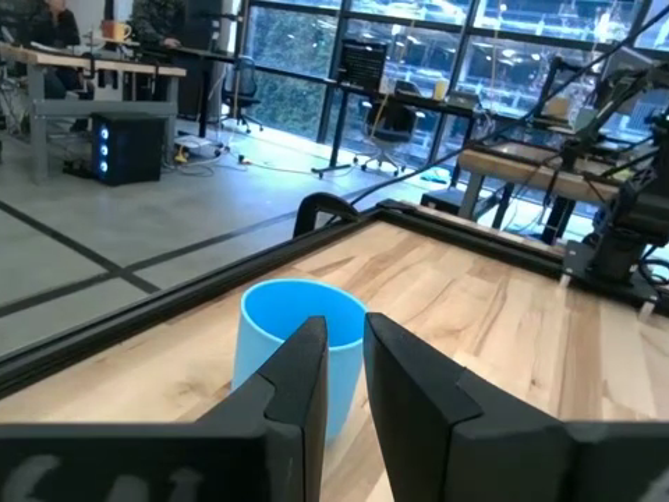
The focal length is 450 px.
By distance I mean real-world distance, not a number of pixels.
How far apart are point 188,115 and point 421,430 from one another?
16.666 ft

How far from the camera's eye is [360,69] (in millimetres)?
3865

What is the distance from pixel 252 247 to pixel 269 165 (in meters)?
2.075

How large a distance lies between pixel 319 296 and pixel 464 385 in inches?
10.24

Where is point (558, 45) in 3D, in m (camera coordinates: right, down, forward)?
(1.869, -1.728, 3.927)

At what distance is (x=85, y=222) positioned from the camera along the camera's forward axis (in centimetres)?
254.4

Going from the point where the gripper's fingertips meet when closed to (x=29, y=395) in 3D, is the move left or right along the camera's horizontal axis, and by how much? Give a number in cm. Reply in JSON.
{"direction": "left", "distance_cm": 20.9}

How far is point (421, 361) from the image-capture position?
7.9 cm

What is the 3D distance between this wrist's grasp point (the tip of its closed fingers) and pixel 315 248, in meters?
0.528

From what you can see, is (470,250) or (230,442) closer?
(230,442)

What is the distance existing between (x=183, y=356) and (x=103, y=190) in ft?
10.353

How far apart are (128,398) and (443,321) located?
340 millimetres

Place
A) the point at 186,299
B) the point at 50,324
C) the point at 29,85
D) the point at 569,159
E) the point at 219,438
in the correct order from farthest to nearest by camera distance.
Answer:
1. the point at 29,85
2. the point at 569,159
3. the point at 50,324
4. the point at 186,299
5. the point at 219,438

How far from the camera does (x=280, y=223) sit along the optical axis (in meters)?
3.166

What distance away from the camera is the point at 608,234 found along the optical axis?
680 mm

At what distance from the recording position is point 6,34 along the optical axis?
2918mm

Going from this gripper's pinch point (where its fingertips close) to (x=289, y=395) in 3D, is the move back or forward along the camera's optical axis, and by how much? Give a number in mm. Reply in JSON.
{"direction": "back", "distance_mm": 44}

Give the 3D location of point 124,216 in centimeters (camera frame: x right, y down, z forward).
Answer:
(-132.1, -21.6, 274.5)

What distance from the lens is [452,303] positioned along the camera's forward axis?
1.849ft

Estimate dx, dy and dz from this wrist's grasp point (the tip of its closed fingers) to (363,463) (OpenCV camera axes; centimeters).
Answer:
(1.7, 12.3, 19.3)

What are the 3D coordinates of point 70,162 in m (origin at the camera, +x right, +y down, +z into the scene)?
(-1.995, -0.670, 3.257)

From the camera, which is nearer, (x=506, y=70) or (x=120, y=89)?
(x=120, y=89)

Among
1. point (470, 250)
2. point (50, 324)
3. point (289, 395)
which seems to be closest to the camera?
point (289, 395)

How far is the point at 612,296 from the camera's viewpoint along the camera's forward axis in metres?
0.683

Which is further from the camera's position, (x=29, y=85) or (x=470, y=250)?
(x=29, y=85)

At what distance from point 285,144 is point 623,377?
4.953 meters

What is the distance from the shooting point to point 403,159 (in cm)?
484.6
